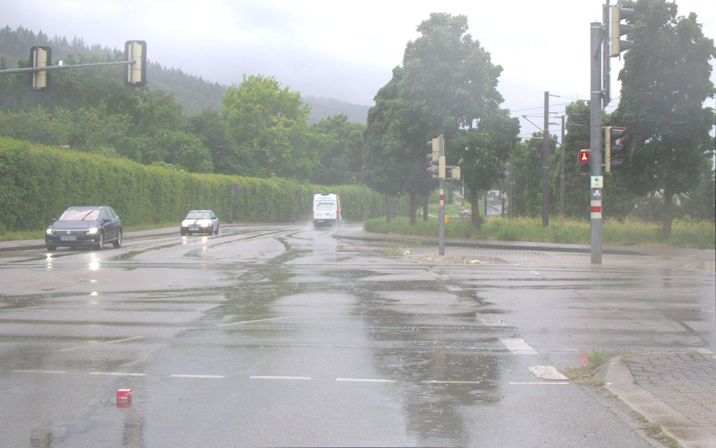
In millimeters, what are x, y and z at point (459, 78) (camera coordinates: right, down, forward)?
(4314, -5830, 53242)

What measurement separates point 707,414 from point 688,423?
1.50 ft

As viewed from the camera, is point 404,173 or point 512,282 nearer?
point 512,282

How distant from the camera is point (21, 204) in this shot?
53.2m

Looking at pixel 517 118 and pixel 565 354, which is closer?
pixel 565 354

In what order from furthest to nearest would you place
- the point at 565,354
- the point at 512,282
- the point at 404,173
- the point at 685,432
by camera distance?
the point at 404,173 → the point at 512,282 → the point at 565,354 → the point at 685,432

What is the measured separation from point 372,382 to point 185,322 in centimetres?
569

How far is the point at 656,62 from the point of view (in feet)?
148

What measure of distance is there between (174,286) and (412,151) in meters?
33.1

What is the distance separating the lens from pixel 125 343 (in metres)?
13.2

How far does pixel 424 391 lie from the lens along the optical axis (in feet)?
33.6

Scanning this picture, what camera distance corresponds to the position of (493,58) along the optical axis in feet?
181

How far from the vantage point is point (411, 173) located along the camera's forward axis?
63937 mm

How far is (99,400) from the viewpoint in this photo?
9.51 meters

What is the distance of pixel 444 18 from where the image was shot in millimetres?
54631

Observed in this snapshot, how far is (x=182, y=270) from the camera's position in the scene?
26915 mm

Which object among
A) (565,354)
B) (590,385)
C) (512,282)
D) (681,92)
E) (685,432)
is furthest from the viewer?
(681,92)

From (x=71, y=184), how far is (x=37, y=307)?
42.6 meters

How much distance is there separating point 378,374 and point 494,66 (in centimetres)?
4274

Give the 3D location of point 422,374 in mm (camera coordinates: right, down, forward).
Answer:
(574, 1325, 11023)

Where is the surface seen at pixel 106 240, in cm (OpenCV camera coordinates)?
(-831, 70, 4253)

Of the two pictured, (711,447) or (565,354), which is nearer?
(711,447)

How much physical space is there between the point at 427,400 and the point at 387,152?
181ft
